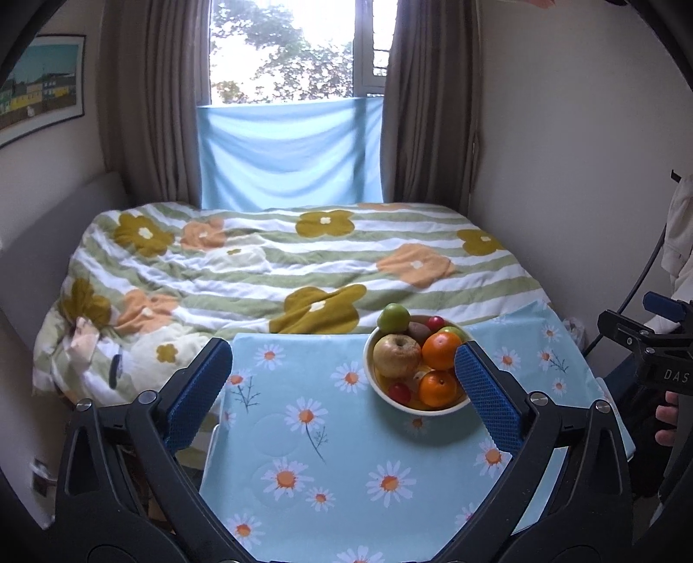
**What's the depth to the spot at pixel (x=502, y=220)?
Options: 0.83 meters | 1.21 meters**
1.21 meters

**Can you measure the spot at pixel (x=372, y=416) to the spot at pixel (x=502, y=220)?
Options: 1.26 meters | 0.76 meters**
1.26 meters

**Estimate the real-world distance between the spot at pixel (x=290, y=49) and the spot at pixel (x=376, y=187).
Options: 1.72 meters | 1.04 meters**
1.04 meters

**The spot at pixel (x=269, y=211) and the spot at pixel (x=376, y=187): which is further from the camera?
Options: the spot at pixel (x=269, y=211) | the spot at pixel (x=376, y=187)**
the spot at pixel (x=376, y=187)

**Could you estimate how much farther the spot at pixel (x=463, y=123) is from the camera than the spot at pixel (x=372, y=416)?
Options: 0.93 meters | 4.36 meters | 2.01 meters**
0.93 meters

**what is distance of the spot at pixel (x=290, y=49) to the camera
Options: 2.50 meters | 1.14 meters**
1.14 meters

